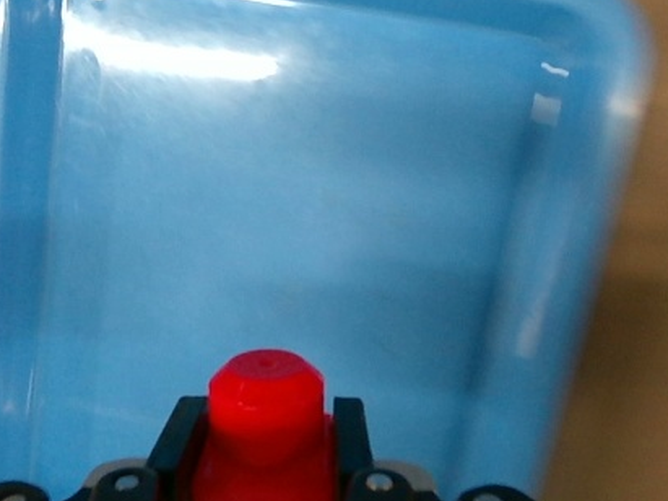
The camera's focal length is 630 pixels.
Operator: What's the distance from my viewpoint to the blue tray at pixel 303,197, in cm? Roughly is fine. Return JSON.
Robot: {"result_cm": 28}
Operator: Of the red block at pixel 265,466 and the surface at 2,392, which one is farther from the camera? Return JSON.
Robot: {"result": "surface at 2,392"}
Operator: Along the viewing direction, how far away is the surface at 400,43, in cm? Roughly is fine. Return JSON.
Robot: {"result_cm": 26}
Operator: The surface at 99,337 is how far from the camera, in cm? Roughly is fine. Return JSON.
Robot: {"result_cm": 30}
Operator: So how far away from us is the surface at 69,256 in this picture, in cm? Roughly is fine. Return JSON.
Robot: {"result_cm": 29}
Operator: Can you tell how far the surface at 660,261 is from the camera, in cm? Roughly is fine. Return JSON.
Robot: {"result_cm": 29}
